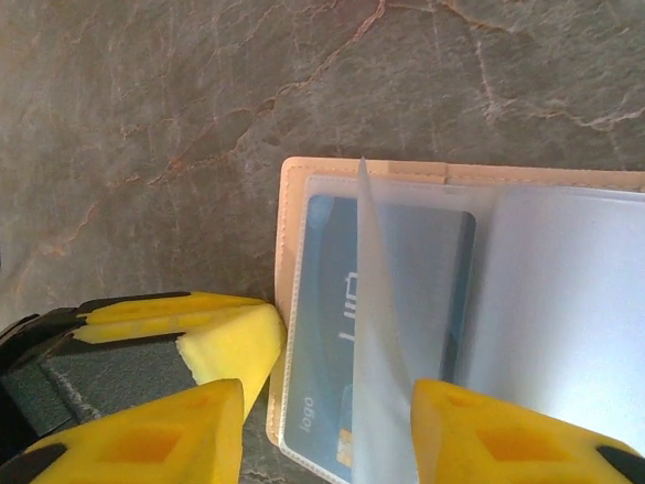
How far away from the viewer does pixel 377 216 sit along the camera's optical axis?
0.403 feet

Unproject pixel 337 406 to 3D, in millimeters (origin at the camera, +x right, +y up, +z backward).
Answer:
(5, -50, -131)

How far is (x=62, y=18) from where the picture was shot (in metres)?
0.30

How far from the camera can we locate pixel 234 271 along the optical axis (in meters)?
0.18

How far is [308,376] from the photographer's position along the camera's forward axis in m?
0.14

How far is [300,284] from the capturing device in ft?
0.47

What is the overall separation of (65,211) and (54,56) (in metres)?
0.12

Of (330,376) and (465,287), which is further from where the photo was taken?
(330,376)

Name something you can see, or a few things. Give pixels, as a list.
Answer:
- clear sleeve leaf (373, 341)

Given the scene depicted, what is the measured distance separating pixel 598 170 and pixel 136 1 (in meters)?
0.24

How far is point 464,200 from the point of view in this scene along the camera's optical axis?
0.11 metres

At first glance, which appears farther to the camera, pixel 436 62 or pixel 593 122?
pixel 436 62

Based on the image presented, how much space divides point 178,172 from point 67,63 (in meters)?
0.17

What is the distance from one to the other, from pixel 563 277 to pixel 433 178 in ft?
0.14

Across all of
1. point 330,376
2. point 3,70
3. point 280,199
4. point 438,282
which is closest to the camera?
point 438,282

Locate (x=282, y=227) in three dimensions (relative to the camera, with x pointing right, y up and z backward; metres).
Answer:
(-0.014, 0.005, -0.153)

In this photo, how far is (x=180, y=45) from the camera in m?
0.20

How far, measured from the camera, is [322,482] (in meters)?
0.15
